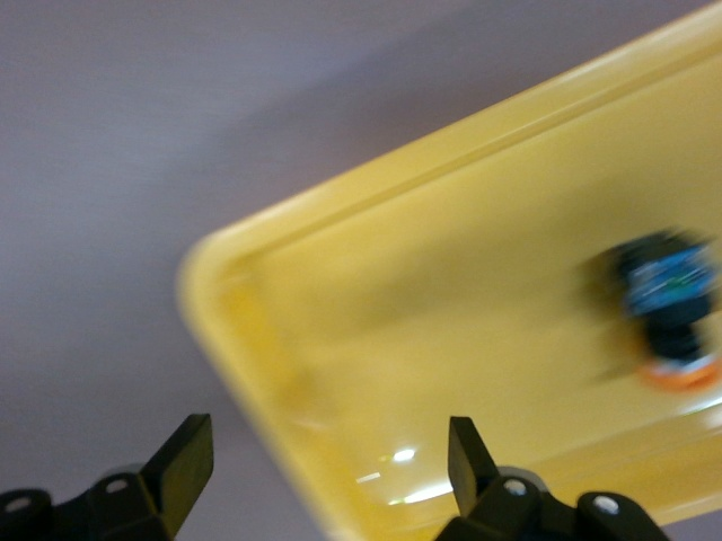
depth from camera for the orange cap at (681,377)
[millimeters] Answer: about 227 mm
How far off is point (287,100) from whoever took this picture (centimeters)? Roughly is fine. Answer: about 21 cm
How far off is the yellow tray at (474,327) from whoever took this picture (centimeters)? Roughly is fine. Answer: about 25 cm
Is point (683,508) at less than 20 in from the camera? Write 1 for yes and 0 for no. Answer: 1
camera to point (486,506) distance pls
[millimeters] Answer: about 100 mm
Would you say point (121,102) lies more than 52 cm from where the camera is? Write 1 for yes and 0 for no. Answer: 0
